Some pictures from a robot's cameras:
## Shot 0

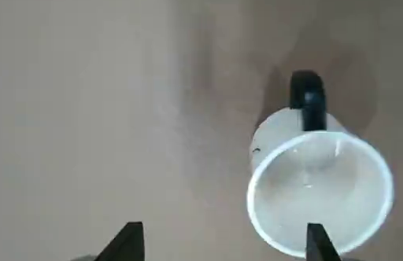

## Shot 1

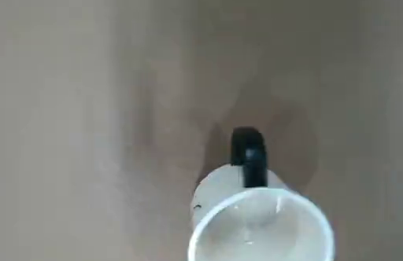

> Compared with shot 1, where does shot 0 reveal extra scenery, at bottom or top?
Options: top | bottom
bottom
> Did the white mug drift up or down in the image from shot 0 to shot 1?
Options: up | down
down
